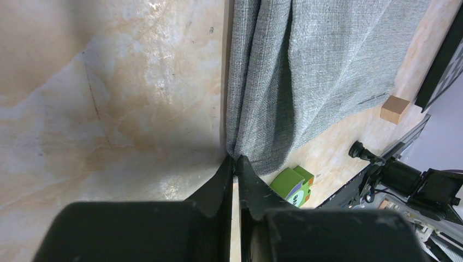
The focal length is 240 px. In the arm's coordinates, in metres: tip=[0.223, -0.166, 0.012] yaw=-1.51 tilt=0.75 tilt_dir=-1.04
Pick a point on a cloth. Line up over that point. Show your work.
Cloth: at (319, 49)
Spot straight below the gripper: (230, 158)
Error right in the image ≈ 0.057 m
Error up in the image ≈ 0.063 m
Image right, in the arm's axes = (cos(yaw), sin(yaw)) = (cos(-1.51), sin(-1.51)) = (0.061, -0.998)
Image up, in the arm's axes = (-sin(yaw), cos(yaw)) = (0.998, 0.061)
Move = error right × image right + error up × image up = 0.057 × (0.061, -0.998) + 0.063 × (0.998, 0.061) = (0.066, -0.053) m
Goal = tip + move = (0.223, -0.166) + (0.066, -0.053) = (0.289, -0.219) m
Length of the move = √(0.066² + (-0.053)²) = 0.085 m
Lined up before the move (within 0.02 m)? 0.085 ≥ 0.02, so no
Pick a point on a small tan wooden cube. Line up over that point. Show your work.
Small tan wooden cube: at (394, 107)
Spot straight below the gripper: (230, 158)
Error right in the image ≈ 0.276 m
Error up in the image ≈ -0.045 m (as if seen from straight overhead; perspective puts the point's pixel above the landing spot)
Image right, in the arm's axes = (cos(yaw), sin(yaw)) = (cos(-1.51), sin(-1.51)) = (0.061, -0.998)
Image up, in the arm's axes = (-sin(yaw), cos(yaw)) = (0.998, 0.061)
Move = error right × image right + error up × image up = 0.276 × (0.061, -0.998) + (-0.045) × (0.998, 0.061) = (-0.028, -0.278) m
Goal = tip + move = (0.223, -0.166) + (-0.028, -0.278) = (0.195, -0.444) m
Length of the move = √((-0.028)² + (-0.278)²) = 0.279 m
Lined up before the move (within 0.02 m)? 0.279 ≥ 0.02, so no
